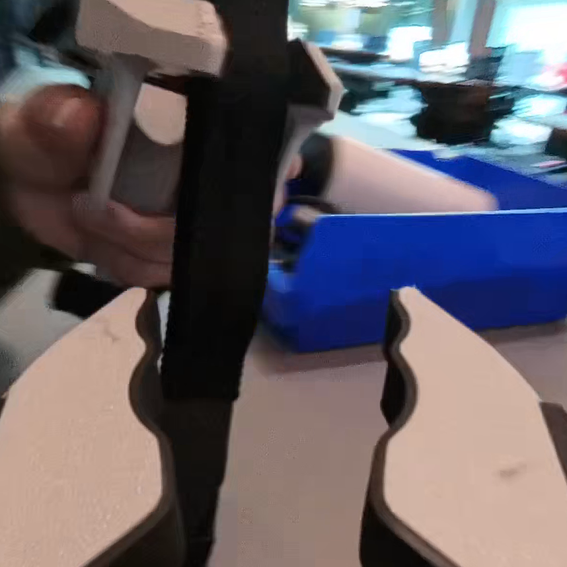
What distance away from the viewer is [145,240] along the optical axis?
0.208 meters

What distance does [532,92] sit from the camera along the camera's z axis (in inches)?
181.35

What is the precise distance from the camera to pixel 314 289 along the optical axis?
0.340 meters

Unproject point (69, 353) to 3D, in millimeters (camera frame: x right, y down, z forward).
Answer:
(-41, 14, 101)

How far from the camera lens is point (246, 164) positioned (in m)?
0.130

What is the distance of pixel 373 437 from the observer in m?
0.292

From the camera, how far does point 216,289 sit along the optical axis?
13.2cm

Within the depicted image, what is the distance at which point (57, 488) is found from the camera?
72 mm

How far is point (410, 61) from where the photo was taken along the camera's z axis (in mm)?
4580

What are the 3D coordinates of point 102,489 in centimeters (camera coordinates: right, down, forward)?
(-2.6, 2.9, 7.2)

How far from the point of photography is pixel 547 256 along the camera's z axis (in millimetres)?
406
